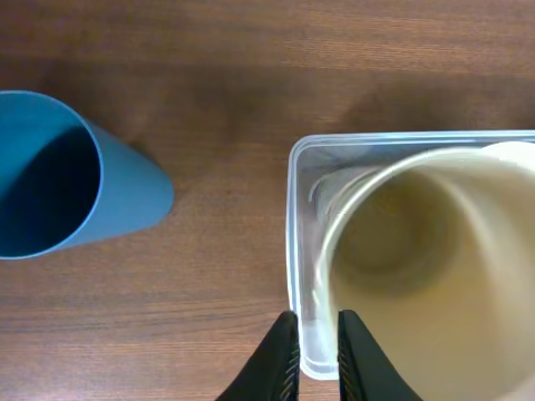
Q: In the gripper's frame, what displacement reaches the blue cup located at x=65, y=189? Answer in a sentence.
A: Using the gripper's own axes, the move from the fingertips to the blue cup located at x=65, y=189 is 8.5 inches to the left, 2.0 inches down and 8.0 inches forward.
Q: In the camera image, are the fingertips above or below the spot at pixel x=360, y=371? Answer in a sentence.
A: In the camera image, the fingertips are above the spot at pixel x=360, y=371.
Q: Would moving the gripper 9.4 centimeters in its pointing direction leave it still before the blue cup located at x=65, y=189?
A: Yep
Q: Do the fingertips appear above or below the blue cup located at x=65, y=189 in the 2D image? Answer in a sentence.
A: The fingertips appear below the blue cup located at x=65, y=189 in the 2D image.
